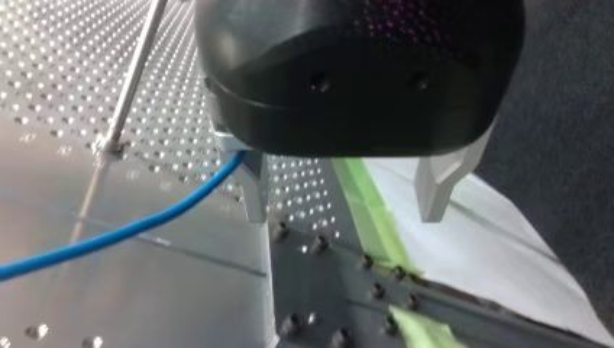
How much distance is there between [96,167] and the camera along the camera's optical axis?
262 millimetres

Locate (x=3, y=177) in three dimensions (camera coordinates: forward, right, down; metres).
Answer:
(0.219, -0.153, -0.005)

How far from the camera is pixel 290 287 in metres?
0.252

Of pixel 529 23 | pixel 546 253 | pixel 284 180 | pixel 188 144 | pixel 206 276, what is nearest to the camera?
pixel 206 276

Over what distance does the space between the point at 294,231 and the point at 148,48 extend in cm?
14.7

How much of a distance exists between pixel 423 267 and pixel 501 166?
0.497 meters

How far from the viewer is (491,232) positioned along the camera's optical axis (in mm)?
554

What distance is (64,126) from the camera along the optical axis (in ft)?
0.914

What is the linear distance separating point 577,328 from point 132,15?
0.600 meters

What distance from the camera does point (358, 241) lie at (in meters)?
0.346

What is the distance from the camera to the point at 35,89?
0.297m

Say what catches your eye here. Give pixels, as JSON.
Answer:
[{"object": "cable", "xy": [136, 229]}]

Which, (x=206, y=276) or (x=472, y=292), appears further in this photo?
(x=472, y=292)

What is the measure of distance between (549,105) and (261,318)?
0.694m

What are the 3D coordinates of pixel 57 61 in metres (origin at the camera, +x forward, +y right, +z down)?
(0.344, -0.199, -0.098)

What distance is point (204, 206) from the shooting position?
0.284 meters

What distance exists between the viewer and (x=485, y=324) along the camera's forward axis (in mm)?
350

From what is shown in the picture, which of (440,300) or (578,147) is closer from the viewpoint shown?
(440,300)
